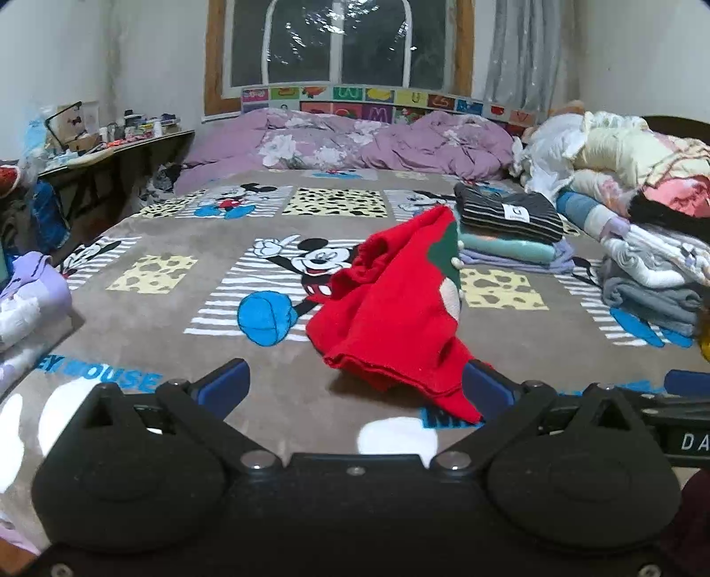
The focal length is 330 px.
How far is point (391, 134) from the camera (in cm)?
153.8
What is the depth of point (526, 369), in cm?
34.9
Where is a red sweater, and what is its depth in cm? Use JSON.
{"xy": [391, 320], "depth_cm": 29.6}
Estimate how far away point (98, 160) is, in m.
0.882
